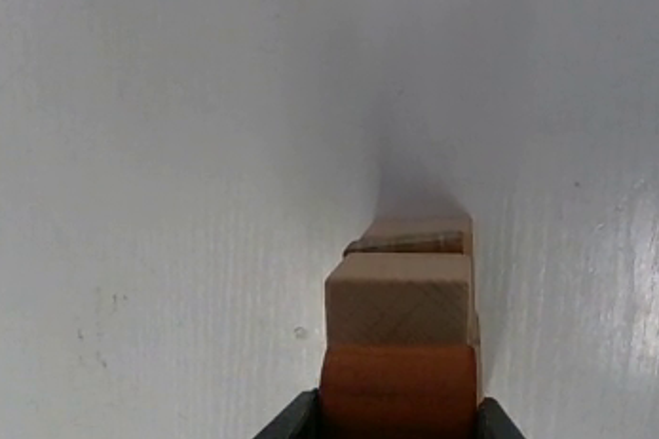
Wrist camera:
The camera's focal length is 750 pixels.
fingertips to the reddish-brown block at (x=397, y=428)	0.6 centimeters
